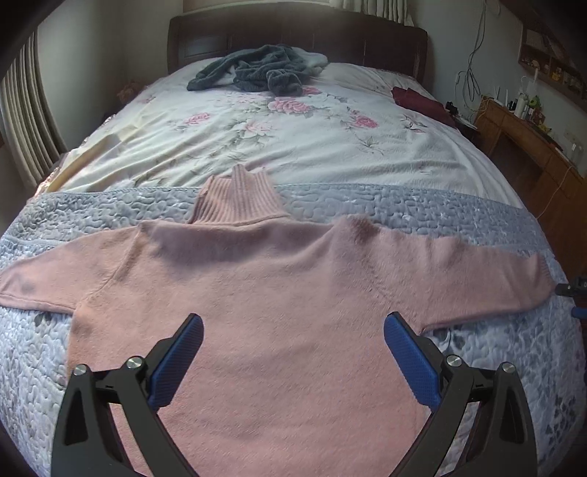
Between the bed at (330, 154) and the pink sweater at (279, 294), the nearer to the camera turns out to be the pink sweater.
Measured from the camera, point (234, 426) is 0.162 m away.
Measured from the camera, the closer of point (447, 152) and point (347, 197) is point (347, 197).
